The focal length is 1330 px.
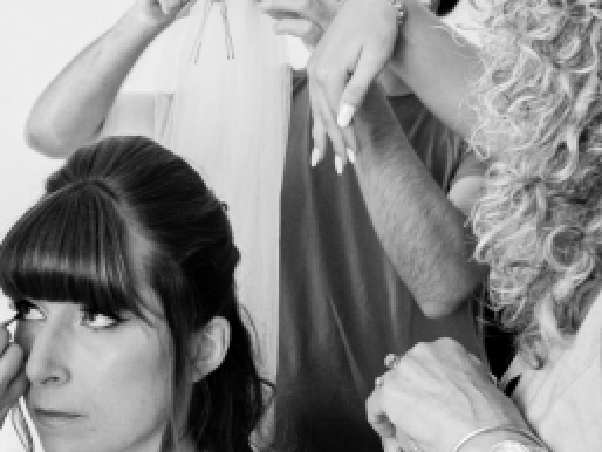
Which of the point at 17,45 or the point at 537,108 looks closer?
the point at 537,108

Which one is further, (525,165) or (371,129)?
(371,129)

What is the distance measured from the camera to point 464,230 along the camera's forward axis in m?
1.74

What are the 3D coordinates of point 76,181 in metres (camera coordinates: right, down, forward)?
(-0.29, -0.06, 1.68)

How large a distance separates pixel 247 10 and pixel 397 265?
0.43 metres

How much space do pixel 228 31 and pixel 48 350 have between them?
22.0 inches

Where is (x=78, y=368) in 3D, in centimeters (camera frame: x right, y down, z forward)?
(-26, 17, 157)

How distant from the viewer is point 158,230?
1.63m

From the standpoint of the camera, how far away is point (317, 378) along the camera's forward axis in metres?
1.87

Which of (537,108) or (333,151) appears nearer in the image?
(537,108)

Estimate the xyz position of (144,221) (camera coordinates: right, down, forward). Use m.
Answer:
(-0.19, -0.01, 1.63)

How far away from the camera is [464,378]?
115 cm

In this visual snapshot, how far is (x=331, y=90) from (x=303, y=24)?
0.17m

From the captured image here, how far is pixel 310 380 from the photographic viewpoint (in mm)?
1871

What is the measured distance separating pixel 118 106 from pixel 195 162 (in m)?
0.22

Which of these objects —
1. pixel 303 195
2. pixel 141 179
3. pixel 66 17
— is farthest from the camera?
pixel 66 17

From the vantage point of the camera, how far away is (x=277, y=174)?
74.1 inches

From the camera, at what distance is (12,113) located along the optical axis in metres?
3.58

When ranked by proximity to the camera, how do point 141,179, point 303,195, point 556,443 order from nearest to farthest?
point 556,443 < point 141,179 < point 303,195

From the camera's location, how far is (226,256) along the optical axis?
1693 millimetres

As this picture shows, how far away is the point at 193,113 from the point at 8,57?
5.89ft

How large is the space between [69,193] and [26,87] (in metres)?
1.97

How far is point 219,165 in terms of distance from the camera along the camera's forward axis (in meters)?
1.87
